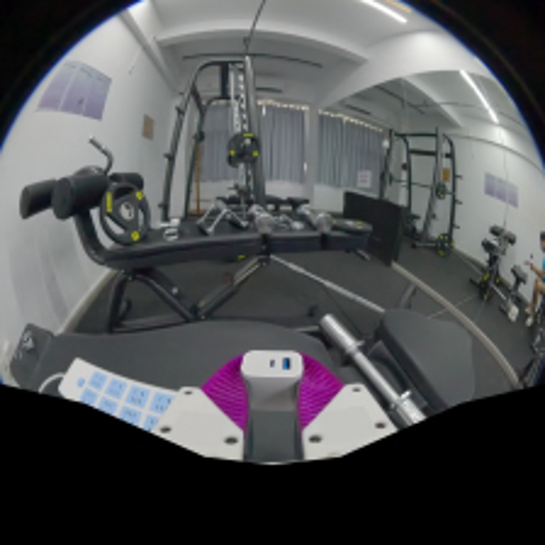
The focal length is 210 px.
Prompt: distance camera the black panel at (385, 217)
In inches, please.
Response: 84.2 in

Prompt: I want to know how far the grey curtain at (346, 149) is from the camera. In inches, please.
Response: 166.3 in

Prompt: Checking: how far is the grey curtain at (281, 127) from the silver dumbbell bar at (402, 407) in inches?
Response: 188.9 in

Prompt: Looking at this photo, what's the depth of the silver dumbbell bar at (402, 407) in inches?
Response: 10.0 in

